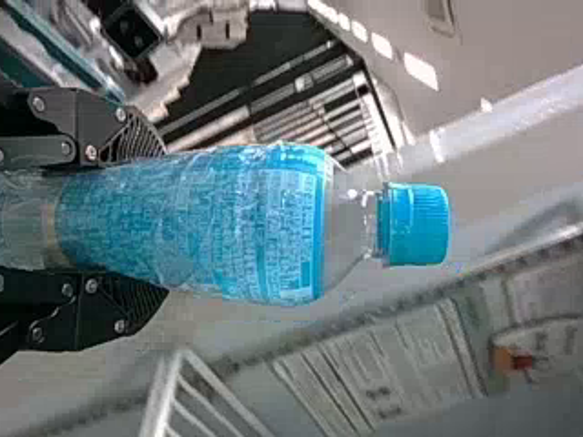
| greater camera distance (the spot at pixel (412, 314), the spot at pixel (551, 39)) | the spot at pixel (551, 39) |
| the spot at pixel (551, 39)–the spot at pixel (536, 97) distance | 3292 millimetres |
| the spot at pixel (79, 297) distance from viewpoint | 126 millimetres |
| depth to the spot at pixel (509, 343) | 291 millimetres |
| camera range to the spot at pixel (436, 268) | 256 millimetres |
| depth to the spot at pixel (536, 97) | 221 millimetres |
